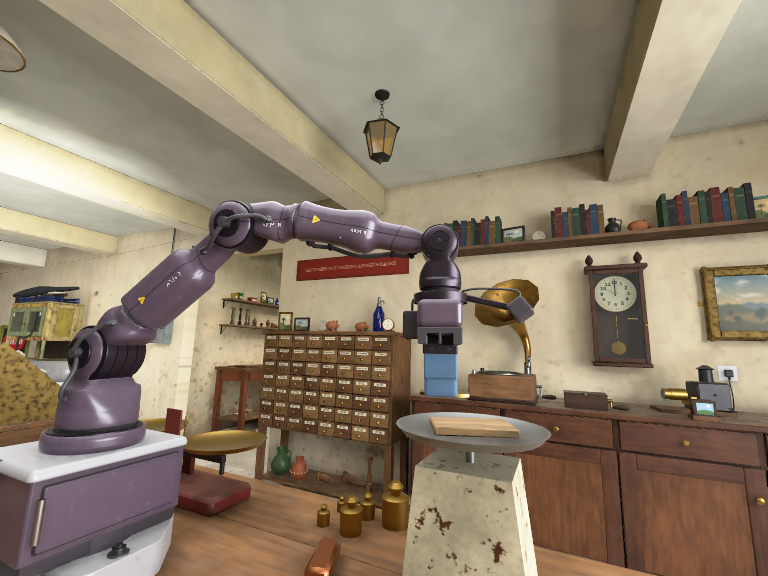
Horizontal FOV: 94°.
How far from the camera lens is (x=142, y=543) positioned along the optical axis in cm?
51.9

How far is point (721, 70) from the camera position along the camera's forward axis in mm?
1753

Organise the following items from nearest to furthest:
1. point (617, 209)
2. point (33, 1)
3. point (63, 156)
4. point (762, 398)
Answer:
point (33, 1), point (762, 398), point (617, 209), point (63, 156)

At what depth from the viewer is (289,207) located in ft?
1.686

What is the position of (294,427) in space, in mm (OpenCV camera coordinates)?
(-687, 1071, 2755)

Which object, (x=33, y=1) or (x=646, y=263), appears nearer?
(x=33, y=1)

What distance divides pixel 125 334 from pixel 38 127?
287.8 cm

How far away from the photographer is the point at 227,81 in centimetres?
164.2

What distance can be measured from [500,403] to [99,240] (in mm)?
5233

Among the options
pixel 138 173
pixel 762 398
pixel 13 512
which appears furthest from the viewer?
pixel 138 173

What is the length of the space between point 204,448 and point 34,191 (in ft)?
13.775

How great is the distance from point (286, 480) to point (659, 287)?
2913mm

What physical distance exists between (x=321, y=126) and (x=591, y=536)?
8.852 ft

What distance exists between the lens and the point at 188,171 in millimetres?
2938

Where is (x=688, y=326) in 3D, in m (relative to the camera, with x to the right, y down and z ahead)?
(1.792, 0.227, 2.112)

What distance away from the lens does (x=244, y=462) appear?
3.523 meters

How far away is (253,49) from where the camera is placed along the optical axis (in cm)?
170.1

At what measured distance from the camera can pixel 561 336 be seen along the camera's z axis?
7.835 ft

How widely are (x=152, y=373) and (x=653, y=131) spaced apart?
496.9 cm

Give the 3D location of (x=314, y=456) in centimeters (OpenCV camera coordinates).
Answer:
(-58.9, 142.9, 304.4)

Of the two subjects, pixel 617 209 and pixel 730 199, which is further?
pixel 617 209

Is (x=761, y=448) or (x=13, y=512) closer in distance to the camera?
(x=13, y=512)

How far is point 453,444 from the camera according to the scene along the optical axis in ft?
1.459
